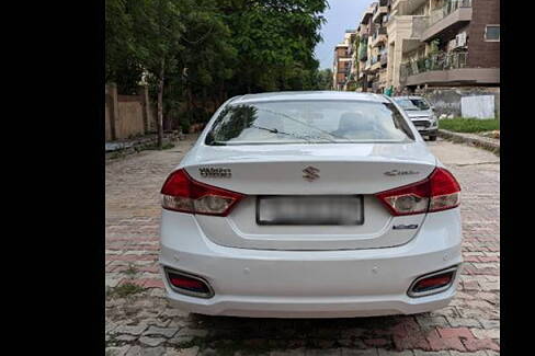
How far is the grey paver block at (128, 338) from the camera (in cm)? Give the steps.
Edge pixels: (114, 337), (136, 340)
True span ≈ 14.4 cm
Span in the image = √((136 − 114)² + (340 − 337)²) = 22 px
Focal length ≈ 530 px
Distance from the camera = focal length × true span / span in the image = 530 × 14.4 / 22 = 346.9 cm
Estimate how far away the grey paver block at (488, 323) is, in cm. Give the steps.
Edge pixels: (478, 324), (499, 323)
True span ≈ 14.2 cm
Span in the image = √((499 − 478)² + (324 − 323)²) = 21 px
Distance from the camera = focal length × true span / span in the image = 530 × 14.2 / 21 = 358.4 cm
